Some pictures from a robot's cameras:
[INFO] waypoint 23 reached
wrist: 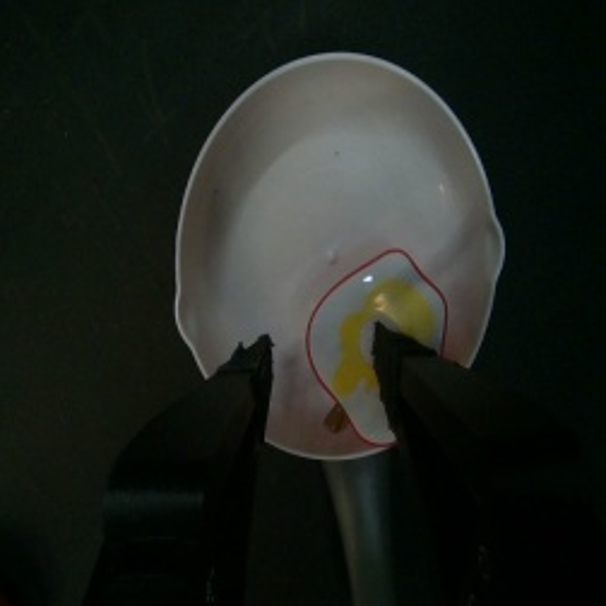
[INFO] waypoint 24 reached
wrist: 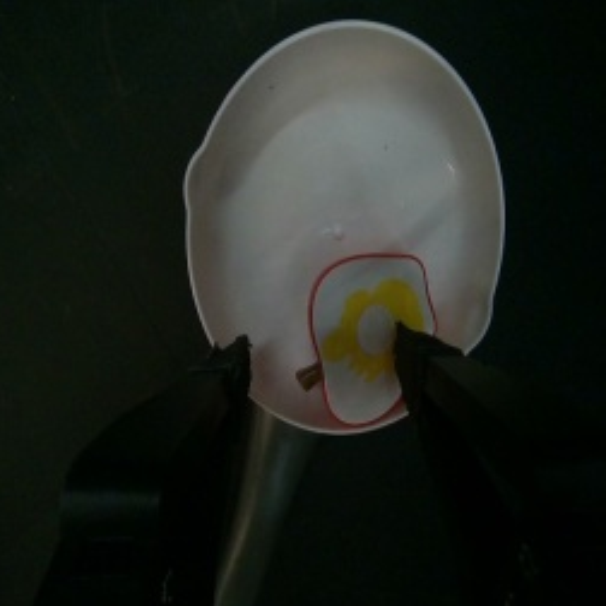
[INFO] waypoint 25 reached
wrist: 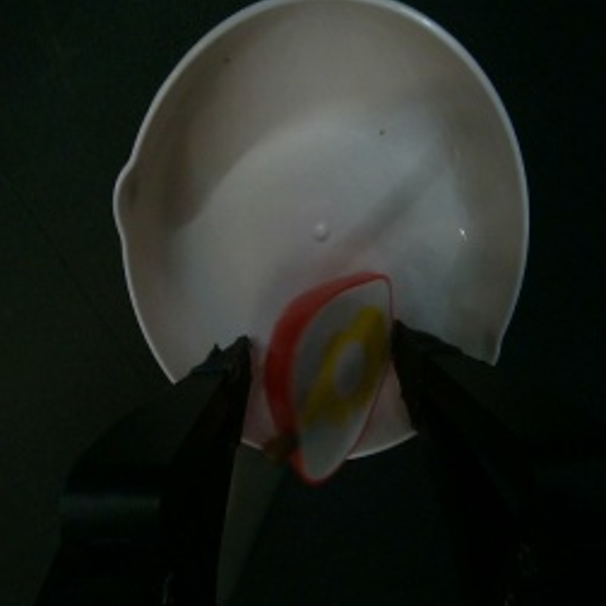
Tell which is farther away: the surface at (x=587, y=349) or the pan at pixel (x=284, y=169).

The surface at (x=587, y=349).

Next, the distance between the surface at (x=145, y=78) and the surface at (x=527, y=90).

About 0.136 m.

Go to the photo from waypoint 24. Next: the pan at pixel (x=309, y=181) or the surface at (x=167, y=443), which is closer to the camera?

The surface at (x=167, y=443).

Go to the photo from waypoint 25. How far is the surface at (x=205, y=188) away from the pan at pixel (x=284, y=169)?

About 0.028 m.

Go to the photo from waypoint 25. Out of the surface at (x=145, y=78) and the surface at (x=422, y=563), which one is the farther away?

The surface at (x=422, y=563).

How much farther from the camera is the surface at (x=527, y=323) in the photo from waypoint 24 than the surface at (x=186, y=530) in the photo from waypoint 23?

0.107 m.

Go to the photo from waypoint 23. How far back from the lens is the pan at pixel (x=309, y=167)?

About 0.152 m.

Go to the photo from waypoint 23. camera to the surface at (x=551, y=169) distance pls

About 0.153 m.

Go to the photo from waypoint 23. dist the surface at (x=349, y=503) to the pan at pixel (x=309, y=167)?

About 0.122 m.

